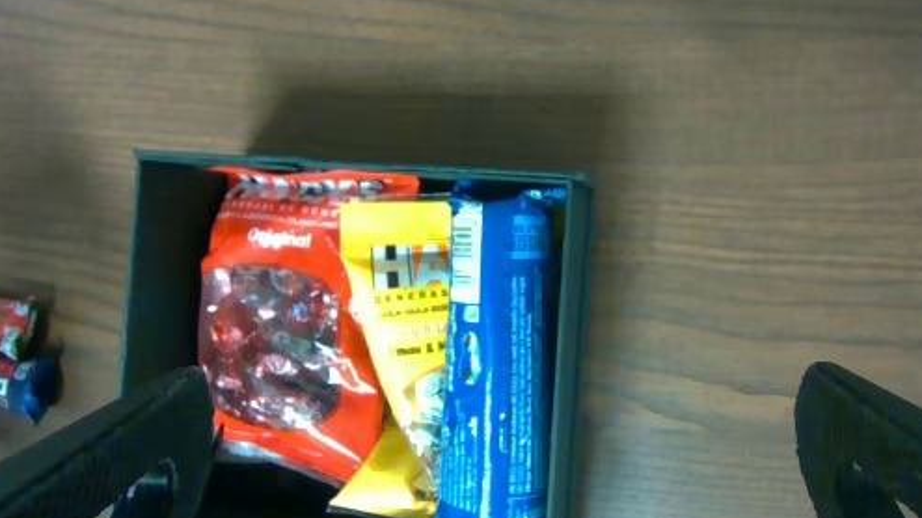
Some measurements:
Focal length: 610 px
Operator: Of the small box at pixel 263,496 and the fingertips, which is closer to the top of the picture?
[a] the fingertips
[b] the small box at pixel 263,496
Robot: a
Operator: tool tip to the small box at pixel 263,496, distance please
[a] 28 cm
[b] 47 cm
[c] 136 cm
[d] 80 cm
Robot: a
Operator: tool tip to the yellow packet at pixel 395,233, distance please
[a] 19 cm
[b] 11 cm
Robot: a
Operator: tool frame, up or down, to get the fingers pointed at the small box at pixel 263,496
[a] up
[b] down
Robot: b
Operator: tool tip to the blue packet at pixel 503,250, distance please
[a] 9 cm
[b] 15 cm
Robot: b
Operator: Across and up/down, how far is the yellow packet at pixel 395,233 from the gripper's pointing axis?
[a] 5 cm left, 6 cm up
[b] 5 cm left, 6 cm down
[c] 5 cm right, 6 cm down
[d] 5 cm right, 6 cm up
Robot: b
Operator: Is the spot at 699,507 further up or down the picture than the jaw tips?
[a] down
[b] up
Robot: a
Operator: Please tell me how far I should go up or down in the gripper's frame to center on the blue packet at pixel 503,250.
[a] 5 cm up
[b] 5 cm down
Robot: b
